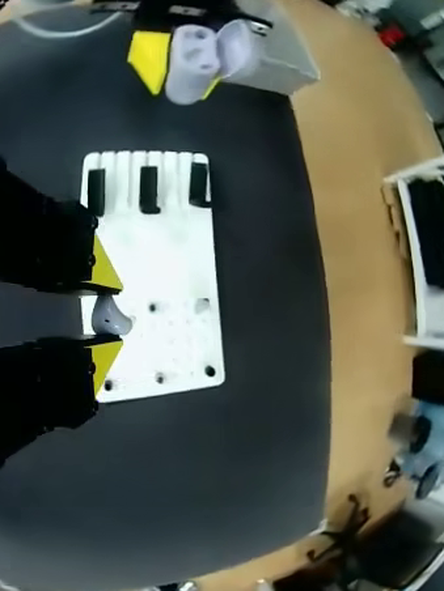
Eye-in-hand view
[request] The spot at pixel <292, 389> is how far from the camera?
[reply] 374 mm
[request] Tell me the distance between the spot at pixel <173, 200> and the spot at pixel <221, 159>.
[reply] 103 mm
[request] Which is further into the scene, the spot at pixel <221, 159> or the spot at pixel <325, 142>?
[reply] the spot at pixel <325, 142>
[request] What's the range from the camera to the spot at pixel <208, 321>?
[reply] 327 mm
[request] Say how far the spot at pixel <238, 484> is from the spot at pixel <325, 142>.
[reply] 1769 mm
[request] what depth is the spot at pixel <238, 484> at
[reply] 334 mm
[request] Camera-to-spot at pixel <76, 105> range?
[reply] 284 mm
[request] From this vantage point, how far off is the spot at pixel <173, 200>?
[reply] 320 mm
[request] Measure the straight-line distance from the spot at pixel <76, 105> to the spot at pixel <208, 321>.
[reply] 362 mm
